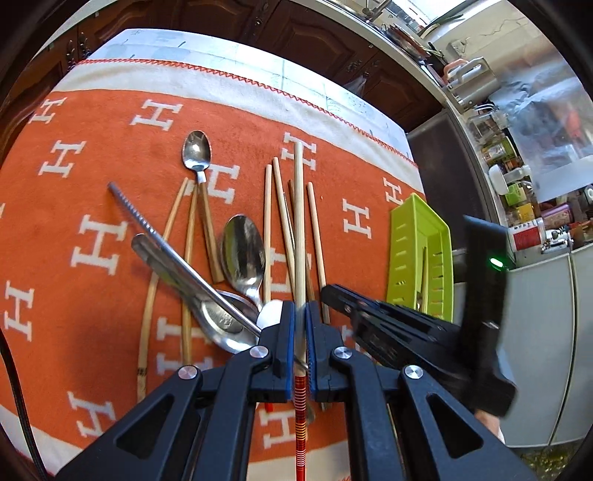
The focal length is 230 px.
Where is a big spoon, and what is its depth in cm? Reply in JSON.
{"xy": [243, 255], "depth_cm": 17.3}
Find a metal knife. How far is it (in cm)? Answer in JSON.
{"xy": [186, 268], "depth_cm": 14.3}
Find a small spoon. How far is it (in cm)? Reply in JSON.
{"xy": [196, 151], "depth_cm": 18.3}
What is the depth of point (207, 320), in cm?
15.7
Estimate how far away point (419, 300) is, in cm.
29.8
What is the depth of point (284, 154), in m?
0.24
